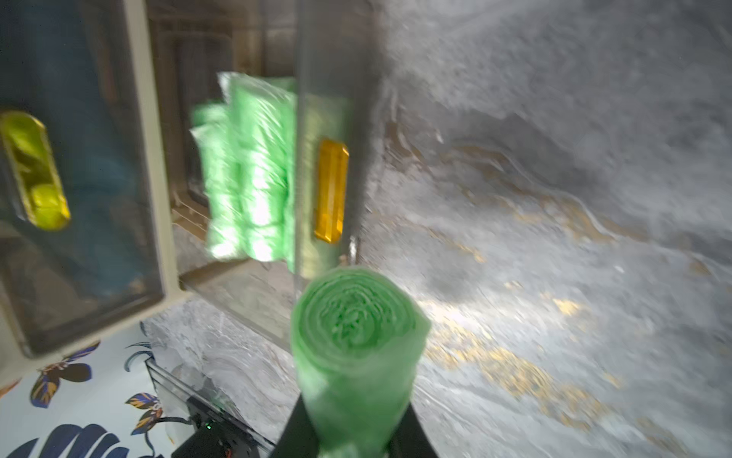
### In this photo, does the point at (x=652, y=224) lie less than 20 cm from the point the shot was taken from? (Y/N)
Y

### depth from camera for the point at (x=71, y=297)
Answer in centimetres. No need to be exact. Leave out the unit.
14

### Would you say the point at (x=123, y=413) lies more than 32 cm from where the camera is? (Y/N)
Y

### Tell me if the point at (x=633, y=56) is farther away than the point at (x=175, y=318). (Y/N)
N

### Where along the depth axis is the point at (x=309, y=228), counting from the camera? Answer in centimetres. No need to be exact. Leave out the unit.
14

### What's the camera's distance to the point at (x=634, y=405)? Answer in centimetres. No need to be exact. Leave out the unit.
13

